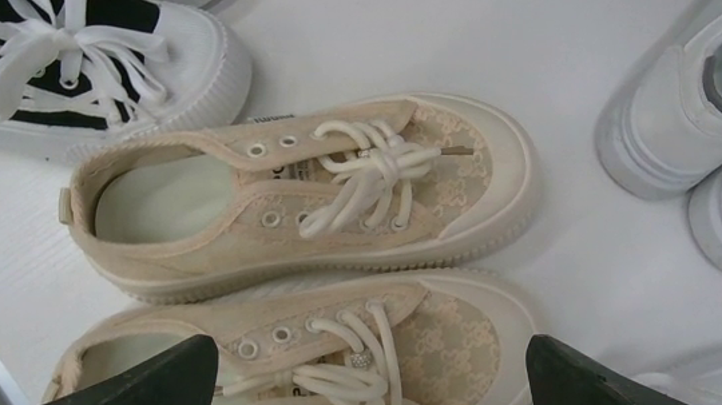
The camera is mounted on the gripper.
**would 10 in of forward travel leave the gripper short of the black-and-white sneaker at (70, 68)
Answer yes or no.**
no

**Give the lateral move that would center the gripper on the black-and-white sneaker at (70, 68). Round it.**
0.16 m to the left, more or less.

